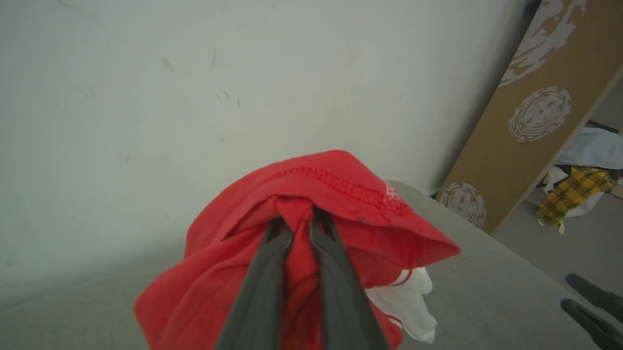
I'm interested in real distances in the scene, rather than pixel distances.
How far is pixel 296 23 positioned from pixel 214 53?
13.4cm

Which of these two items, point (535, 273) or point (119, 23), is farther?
point (535, 273)

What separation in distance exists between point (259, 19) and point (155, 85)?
0.563ft

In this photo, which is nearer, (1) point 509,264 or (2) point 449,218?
(1) point 509,264

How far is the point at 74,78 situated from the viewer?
27.0cm

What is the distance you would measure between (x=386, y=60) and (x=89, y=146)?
534 mm

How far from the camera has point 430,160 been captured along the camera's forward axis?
856 mm

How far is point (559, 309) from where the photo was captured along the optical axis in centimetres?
37.4

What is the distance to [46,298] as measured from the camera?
11.27 inches

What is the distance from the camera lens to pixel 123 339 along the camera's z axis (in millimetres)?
257

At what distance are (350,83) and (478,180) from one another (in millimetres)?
675

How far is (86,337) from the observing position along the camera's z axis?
253mm

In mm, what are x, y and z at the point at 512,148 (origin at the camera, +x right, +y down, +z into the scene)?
(623, -81, 733)

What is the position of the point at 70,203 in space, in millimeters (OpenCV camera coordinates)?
(-360, 43, 344)

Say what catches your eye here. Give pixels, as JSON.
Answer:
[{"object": "shirt", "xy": [340, 192]}]

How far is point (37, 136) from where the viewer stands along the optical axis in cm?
28.0

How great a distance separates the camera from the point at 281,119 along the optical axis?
0.45 m
